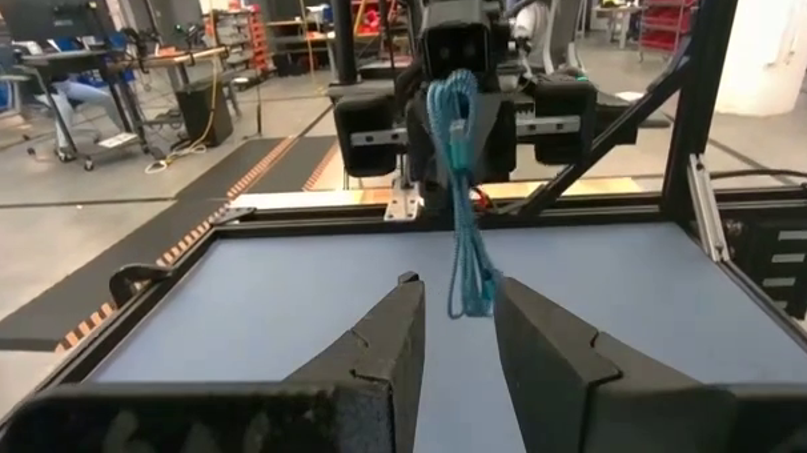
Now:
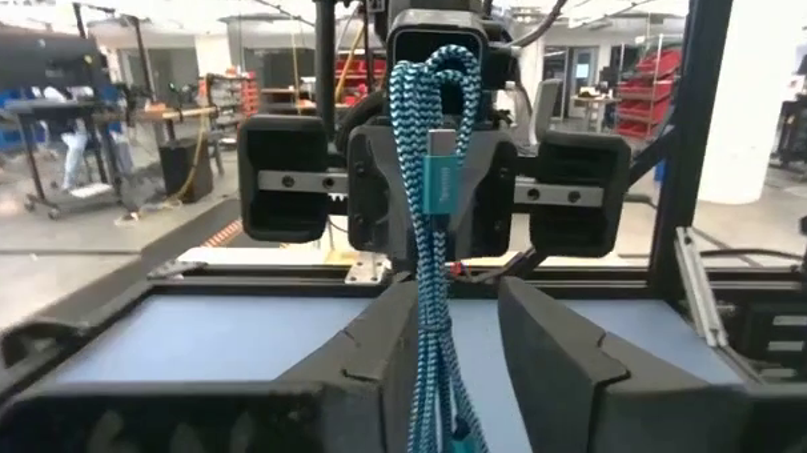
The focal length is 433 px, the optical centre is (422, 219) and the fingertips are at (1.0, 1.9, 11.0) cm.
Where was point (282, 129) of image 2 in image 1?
[363, 108]
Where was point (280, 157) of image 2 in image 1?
[362, 124]
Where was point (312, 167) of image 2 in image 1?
[383, 126]
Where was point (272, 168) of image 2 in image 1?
[358, 131]
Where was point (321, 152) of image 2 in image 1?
[387, 116]
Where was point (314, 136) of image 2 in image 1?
[382, 107]
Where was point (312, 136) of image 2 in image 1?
[380, 107]
